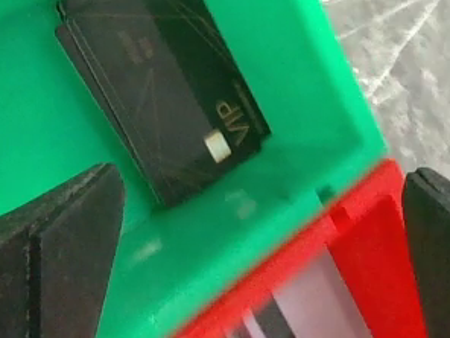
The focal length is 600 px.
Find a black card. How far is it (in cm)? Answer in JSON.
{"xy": [140, 37], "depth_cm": 24.0}
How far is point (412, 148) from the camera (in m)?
0.347
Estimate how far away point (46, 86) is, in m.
0.235
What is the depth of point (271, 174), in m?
0.240
